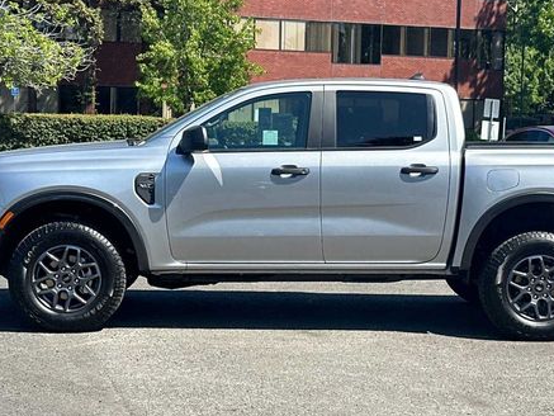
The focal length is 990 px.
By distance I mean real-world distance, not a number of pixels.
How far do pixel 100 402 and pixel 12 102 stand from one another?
4284 cm

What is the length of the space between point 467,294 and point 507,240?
141cm

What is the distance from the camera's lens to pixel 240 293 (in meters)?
9.56

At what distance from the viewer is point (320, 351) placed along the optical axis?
709cm

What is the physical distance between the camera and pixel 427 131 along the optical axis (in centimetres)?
773

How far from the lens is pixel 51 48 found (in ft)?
131

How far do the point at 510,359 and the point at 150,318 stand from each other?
3001 mm

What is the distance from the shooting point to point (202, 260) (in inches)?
302

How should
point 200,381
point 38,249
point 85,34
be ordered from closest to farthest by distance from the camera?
1. point 200,381
2. point 38,249
3. point 85,34

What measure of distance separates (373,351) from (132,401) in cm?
203

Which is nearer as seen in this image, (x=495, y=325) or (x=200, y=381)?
(x=200, y=381)

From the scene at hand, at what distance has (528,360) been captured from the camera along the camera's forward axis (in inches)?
274

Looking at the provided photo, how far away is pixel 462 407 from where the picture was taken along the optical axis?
573 cm

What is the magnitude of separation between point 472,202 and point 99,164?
2.89 m

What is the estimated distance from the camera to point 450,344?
7.43 m

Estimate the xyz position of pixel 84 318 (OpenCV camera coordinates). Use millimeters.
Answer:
(-1466, 844, 7551)

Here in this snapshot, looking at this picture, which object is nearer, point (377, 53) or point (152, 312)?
point (152, 312)

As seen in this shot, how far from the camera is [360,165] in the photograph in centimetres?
760

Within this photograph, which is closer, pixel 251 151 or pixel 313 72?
pixel 251 151

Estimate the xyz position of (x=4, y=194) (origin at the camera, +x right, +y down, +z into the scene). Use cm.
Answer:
(-209, -10, 760)

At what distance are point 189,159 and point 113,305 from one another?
126cm

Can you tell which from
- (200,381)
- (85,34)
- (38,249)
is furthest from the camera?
(85,34)

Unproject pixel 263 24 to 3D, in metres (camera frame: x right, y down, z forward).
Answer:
(-0.67, -8.76, 47.05)
